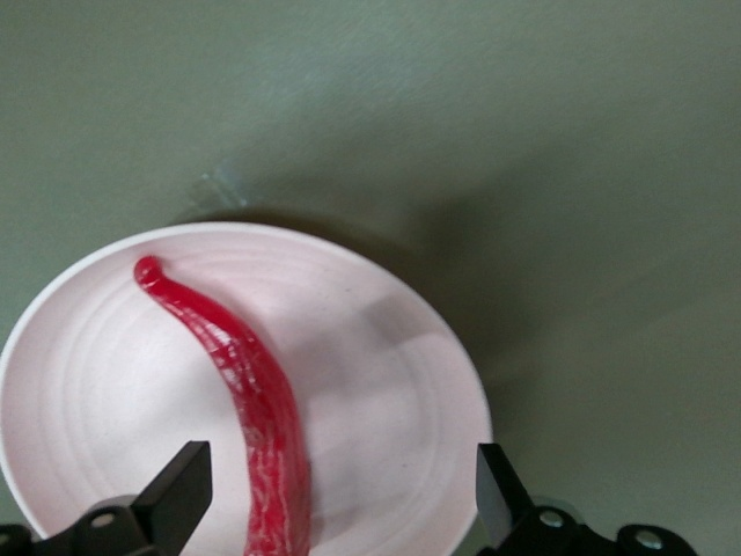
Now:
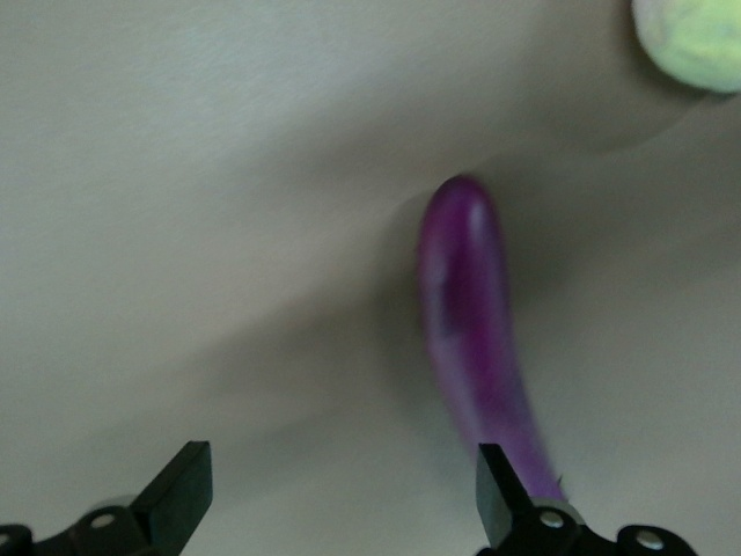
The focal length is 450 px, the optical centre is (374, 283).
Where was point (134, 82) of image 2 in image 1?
out of view
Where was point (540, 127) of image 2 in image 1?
out of view
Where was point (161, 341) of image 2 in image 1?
out of view
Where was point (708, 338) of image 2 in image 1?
out of view
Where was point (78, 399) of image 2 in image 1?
[712, 339]
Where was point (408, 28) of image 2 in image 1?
out of view
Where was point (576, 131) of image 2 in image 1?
out of view
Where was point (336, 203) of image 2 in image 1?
out of view
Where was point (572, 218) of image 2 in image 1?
out of view
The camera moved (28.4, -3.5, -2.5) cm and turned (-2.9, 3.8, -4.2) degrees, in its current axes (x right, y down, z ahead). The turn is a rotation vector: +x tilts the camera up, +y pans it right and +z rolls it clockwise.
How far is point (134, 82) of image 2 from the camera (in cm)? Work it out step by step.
In image 1: out of view, so can't triangulate
Estimated depth ~ 17.8 cm
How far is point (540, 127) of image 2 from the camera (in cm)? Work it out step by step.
In image 1: out of view, so can't triangulate
Estimated depth ~ 19.1 cm
